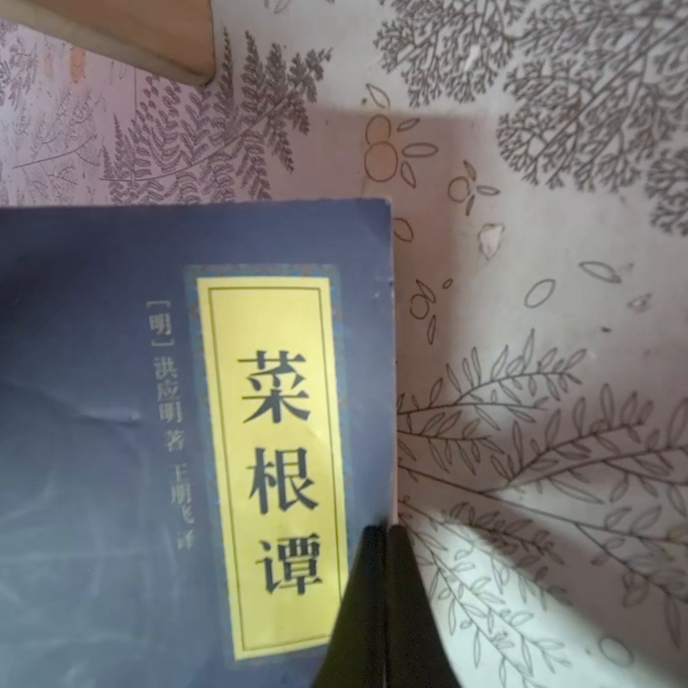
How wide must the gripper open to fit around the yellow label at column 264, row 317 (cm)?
About 2.7 centimetres.
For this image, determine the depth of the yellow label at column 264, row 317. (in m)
About 0.083 metres.
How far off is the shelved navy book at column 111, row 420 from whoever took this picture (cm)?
About 8.2 centimetres.
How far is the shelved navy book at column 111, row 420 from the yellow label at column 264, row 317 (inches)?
About 1.5 inches.
